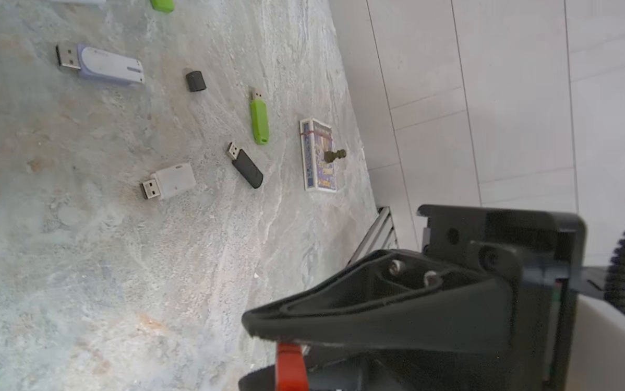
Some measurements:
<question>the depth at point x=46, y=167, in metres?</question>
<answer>The camera is 0.188 m from point x=46, y=167.</answer>
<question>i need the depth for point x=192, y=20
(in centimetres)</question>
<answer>31.3 cm from the camera.</answer>
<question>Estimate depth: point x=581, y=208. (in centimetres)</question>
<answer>Roughly 62.8 cm from the viewpoint.</answer>
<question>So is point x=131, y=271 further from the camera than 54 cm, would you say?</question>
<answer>No</answer>
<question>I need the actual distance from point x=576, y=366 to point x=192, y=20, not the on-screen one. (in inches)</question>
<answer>It comes to 13.2 in.</answer>
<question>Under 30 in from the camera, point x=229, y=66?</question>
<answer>Yes</answer>
